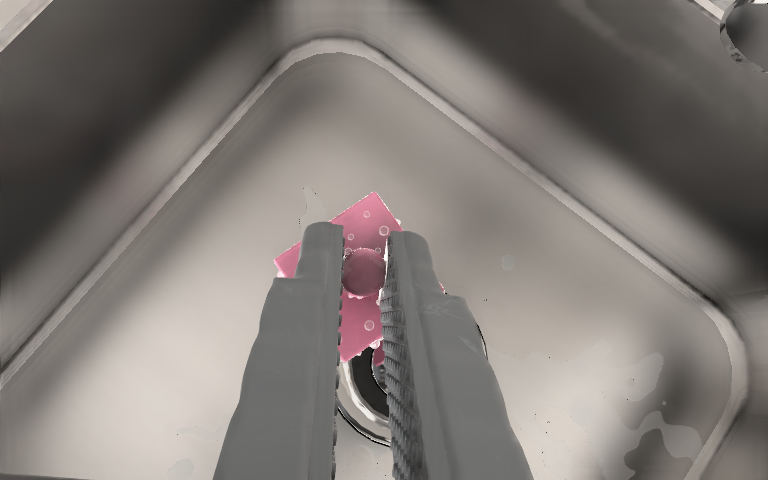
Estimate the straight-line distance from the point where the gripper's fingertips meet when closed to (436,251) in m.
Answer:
0.193

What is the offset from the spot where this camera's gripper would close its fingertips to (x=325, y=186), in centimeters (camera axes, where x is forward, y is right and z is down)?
(19.0, -2.7, -3.8)

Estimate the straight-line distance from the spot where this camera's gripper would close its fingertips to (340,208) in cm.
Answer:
19.1

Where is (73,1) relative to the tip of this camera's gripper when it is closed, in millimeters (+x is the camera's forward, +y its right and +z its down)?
(27, -100, -89)

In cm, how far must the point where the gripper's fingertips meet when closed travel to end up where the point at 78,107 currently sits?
14.6

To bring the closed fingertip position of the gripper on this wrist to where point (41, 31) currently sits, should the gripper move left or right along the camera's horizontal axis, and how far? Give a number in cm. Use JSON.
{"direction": "left", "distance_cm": 10.9}

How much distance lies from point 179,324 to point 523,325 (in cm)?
19.2

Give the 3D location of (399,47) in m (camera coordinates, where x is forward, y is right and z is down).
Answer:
(0.399, 0.009, -0.111)

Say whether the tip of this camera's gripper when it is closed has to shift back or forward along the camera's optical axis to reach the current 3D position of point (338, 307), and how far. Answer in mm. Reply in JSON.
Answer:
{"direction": "back", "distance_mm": 59}

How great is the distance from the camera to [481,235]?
1.318 feet

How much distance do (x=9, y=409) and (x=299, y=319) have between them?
291mm

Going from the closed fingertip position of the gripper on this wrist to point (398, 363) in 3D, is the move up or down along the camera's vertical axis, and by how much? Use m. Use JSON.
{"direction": "down", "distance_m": 0.019}

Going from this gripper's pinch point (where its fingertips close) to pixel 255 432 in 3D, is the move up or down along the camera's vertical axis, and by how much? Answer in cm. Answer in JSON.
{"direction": "down", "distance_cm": 2.1}

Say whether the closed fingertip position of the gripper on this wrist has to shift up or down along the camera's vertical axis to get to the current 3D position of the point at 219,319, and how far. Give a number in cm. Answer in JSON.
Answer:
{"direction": "down", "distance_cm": 3.6}

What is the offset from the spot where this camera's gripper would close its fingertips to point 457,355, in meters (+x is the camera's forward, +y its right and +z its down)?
(-0.074, 0.021, 0.015)

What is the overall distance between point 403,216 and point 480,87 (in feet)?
0.276

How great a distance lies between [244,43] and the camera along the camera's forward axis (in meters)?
0.361

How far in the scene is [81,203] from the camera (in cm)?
32.4

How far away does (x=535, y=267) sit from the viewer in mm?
401

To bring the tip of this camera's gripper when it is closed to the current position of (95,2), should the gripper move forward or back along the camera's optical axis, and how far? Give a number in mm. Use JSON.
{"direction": "forward", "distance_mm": 37}
